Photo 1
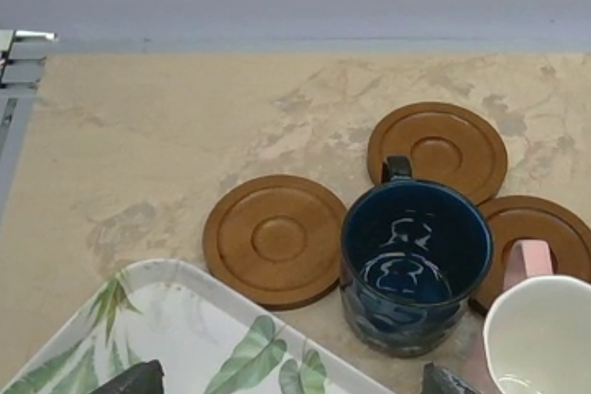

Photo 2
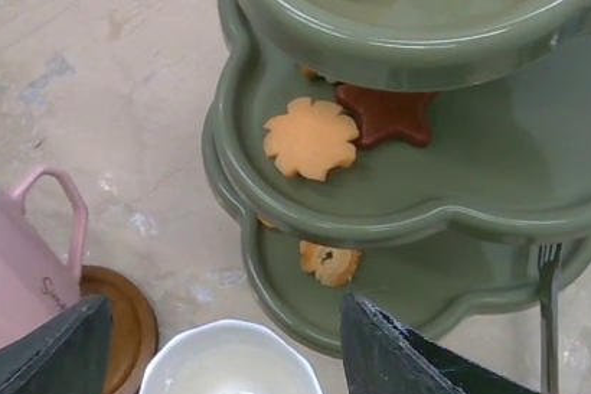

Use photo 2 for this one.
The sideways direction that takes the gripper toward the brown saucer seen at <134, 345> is left.
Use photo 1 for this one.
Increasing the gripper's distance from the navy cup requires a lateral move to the left.
